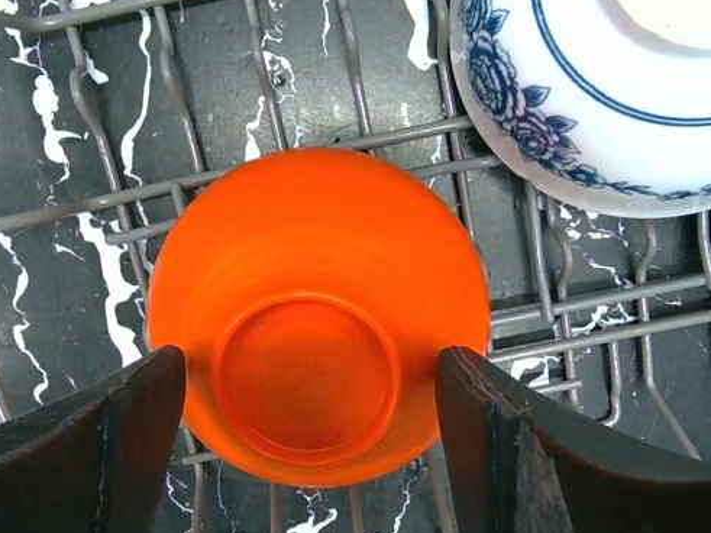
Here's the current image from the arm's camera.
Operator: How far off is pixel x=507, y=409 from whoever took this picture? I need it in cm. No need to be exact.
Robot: 10
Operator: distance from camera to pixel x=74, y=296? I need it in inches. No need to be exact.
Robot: 8
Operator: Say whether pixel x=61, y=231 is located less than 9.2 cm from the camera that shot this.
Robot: no
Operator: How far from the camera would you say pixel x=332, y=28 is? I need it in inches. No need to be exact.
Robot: 7
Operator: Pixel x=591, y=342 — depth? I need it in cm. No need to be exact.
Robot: 21
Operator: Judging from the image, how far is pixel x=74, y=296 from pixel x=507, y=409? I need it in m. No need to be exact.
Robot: 0.17
